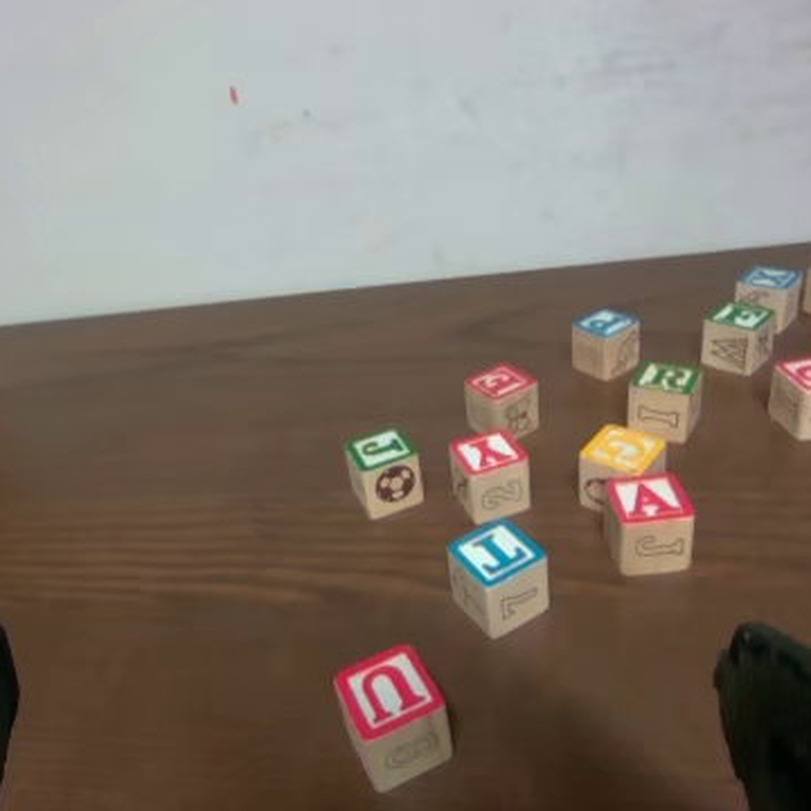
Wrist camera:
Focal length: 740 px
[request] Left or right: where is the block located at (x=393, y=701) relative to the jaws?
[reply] right
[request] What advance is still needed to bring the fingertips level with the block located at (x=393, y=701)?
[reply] 105 mm
